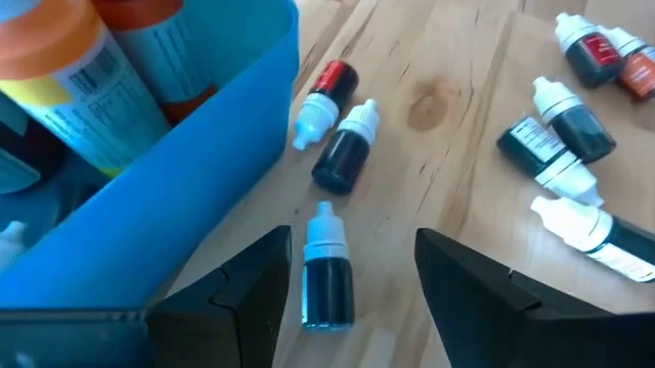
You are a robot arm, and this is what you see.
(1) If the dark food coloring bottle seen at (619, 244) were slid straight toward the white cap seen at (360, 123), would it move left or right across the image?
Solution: left
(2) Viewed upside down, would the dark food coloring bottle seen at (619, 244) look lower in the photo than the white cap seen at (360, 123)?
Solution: no
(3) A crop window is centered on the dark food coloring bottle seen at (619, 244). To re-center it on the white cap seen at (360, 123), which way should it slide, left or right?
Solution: left
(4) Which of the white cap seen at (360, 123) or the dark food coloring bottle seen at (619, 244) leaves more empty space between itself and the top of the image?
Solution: the dark food coloring bottle
